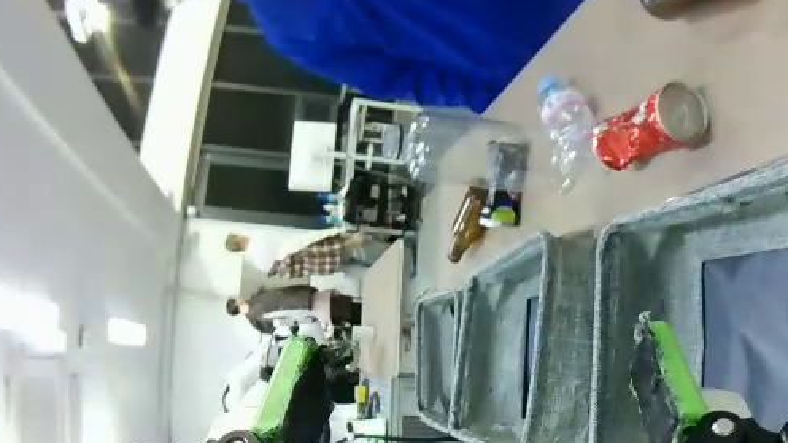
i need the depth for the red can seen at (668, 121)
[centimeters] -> The depth is 45.3 cm.
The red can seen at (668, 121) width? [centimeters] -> 4.6 cm or so.
